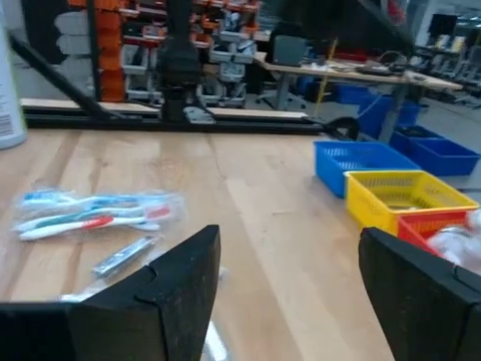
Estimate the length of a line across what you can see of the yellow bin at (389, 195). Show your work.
Physical size ~ 17.4 cm
Opposite edges: (346, 203), (477, 203)
Size in the image = 477 - 346 = 131 px
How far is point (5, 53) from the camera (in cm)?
46.4
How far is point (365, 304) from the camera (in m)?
0.330
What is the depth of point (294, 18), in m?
0.283
